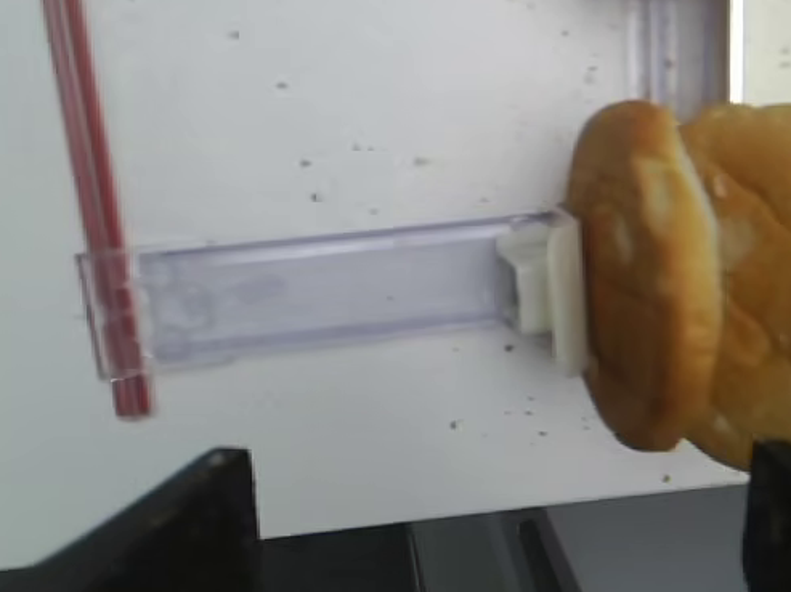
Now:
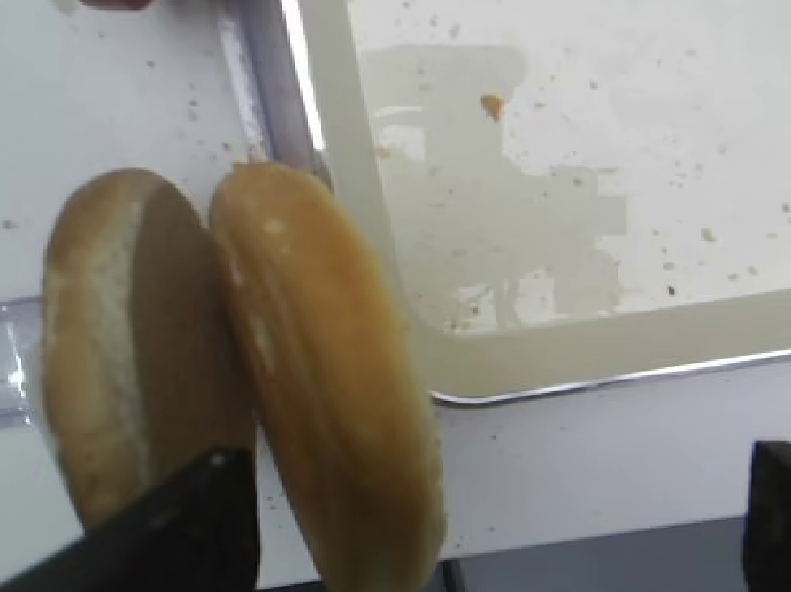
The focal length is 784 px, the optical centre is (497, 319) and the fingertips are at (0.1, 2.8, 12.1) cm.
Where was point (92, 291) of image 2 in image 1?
[686, 175]
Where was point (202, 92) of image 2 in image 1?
[602, 60]
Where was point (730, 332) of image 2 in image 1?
out of view
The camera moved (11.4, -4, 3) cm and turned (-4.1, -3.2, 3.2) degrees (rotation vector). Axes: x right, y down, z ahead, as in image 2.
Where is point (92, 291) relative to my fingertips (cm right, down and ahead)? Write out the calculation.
Match in image 1: (686, 175)
Lens distortion: small
Without the rotation = (686, 175) rotated by (4.1, 3.2, -3.2) degrees = (726, 102)
Disparity in x = 726 − 92 = 634 px
Pixels from centre = 726 − 497 = 229 px
Depth = (focal length × move right − pixels from centre × move ahead) ÷ disparity = (784 × 11.4 − 229 × 3) ÷ 634 = (8937.6 − 687) ÷ 634 = 8250.6 ÷ 634 = 13.0 cm
Right of the camera = (x − centre x) × depth ÷ focal length = (92 − 497) × 13.0 ÷ 784 = -6.7 cm
Down from the camera = (y − centre y) × depth ÷ focal length = (291 − 319) × 13.0 ÷ 784 = -0.5 cm
From the fingertips = (right, down, depth) − fingertips = (-6.7, -0.5, 13.0) − (0.1, 2.8, 12.1) = (-6.8, -3.3, 0.9) cm
Is that point where the fingertips would close? no
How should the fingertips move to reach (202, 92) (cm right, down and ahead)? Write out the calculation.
Match in image 1: (602, 60)
Lens distortion: small
Without the rotation = (602, 60) rotated by (4.1, 3.2, -3.2) degrees = (634, -13)
Disparity in x = 634 − 202 = 432 px
Pixels from centre = 634 − 497 = 137 px
Depth = (focal length × move right − pixels from centre × move ahead) ÷ disparity = (784 × 11.4 − 137 × 3) ÷ 432 = (8937.6 − 411) ÷ 432 = 8526.6 ÷ 432 = 19.7 cm
Right of the camera = (x − centre x) × depth ÷ focal length = (202 − 497) × 19.7 ÷ 784 = -7.4 cm
Down from the camera = (y − centre y) × depth ÷ focal length = (92 − 319) × 19.7 ÷ 784 = -5.7 cm
From the fingertips = (right, down, depth) − fingertips = (-7.4, -5.7, 19.7) − (0.1, 2.8, 12.1) = (-7.5, -8.5, 7.6) cm
Is that point where the fingertips would close? no
